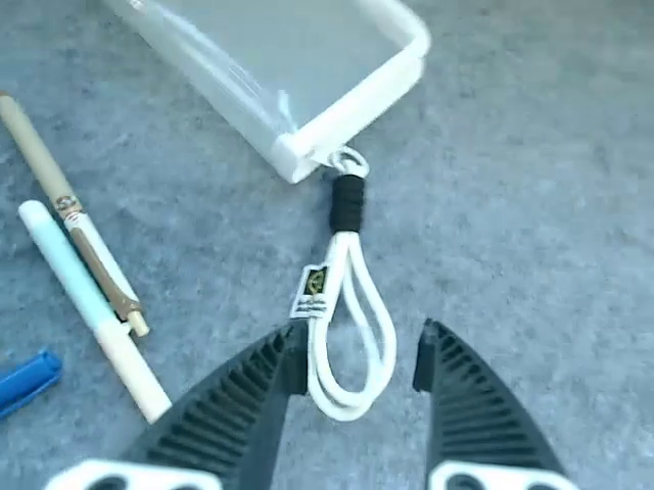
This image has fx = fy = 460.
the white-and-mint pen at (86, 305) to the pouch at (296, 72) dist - 161 millimeters
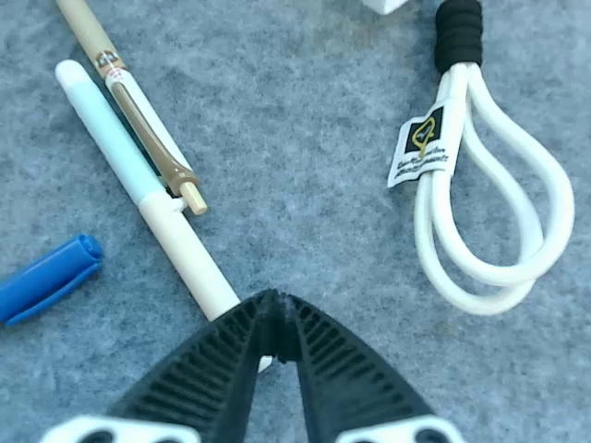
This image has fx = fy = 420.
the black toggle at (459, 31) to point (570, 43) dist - 54 millimeters
